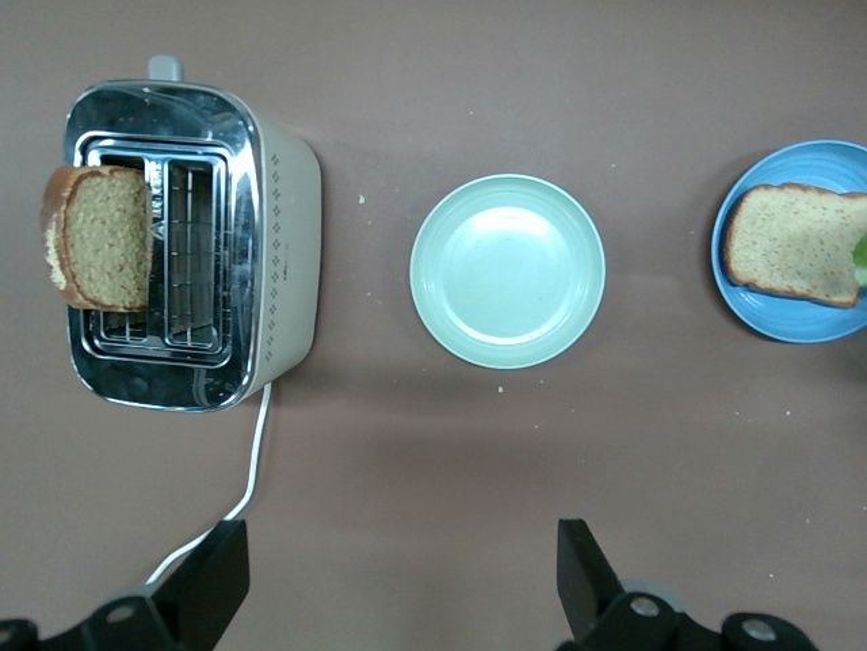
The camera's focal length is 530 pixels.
> Which answer, right or left, is the true side of the gripper where the toaster sits in the camera view?
left
> If you cut the photo in half but wanted to keep the toaster, which half would you keep, left or right?
left
